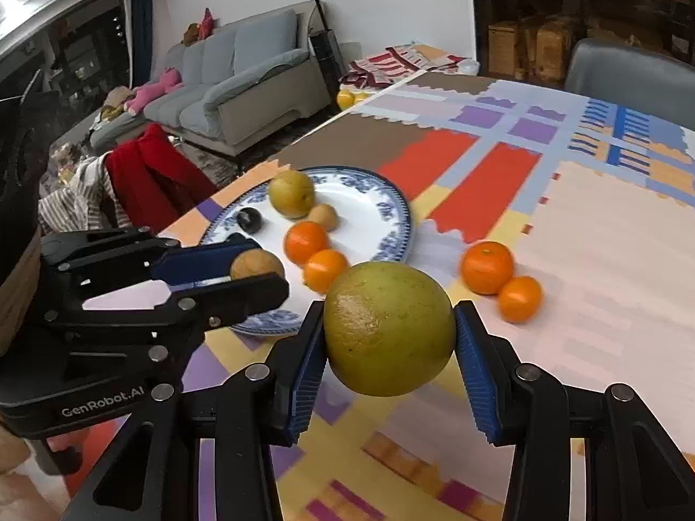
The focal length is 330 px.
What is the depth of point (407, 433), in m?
0.170
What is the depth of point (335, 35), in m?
1.907
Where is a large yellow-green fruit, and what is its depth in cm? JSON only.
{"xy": [390, 330], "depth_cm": 9.4}
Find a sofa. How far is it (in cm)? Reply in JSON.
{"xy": [236, 86], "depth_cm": 156.6}
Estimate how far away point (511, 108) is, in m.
0.487
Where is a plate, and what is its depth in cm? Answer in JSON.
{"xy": [371, 199], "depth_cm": 33.4}
